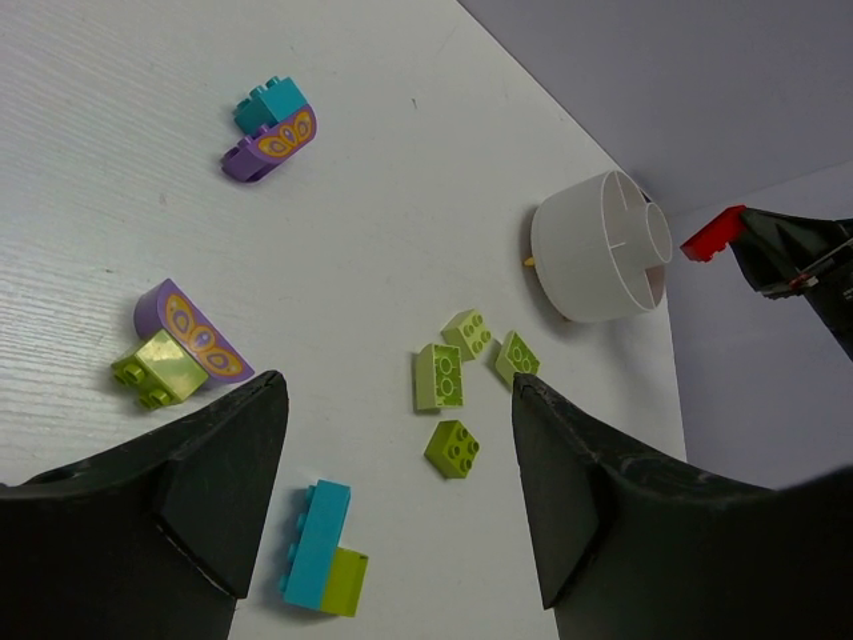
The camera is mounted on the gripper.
the lime brick @ (451, 452) horizontal side vs hand ... Right.
fingers to the lime brick @ (451, 452) forward along the tool axis ... 8.9cm.
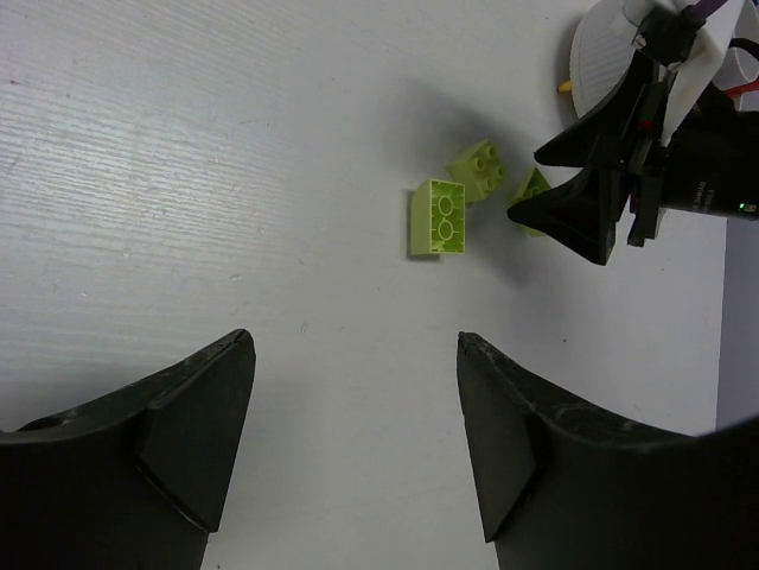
the lime green lego @ (439, 198) horizontal side vs hand ... Right.
fingers to the lime green lego @ (439, 198) forward along the tool axis ... 15.5cm.
